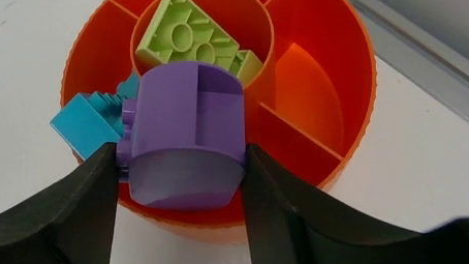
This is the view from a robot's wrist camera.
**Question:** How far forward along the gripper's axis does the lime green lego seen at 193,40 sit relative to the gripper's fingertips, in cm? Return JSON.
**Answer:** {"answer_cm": 5.9}

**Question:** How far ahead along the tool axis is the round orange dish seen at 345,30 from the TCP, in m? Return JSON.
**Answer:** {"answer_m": 0.078}

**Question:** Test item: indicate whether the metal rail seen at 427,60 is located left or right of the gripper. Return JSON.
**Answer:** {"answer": "right"}

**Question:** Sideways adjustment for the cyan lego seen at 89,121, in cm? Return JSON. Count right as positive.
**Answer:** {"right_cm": -3.8}

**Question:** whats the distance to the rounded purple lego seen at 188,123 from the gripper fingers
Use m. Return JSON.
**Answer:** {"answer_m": 0.027}

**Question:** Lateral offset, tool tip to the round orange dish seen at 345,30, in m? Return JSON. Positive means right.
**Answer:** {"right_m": 0.084}

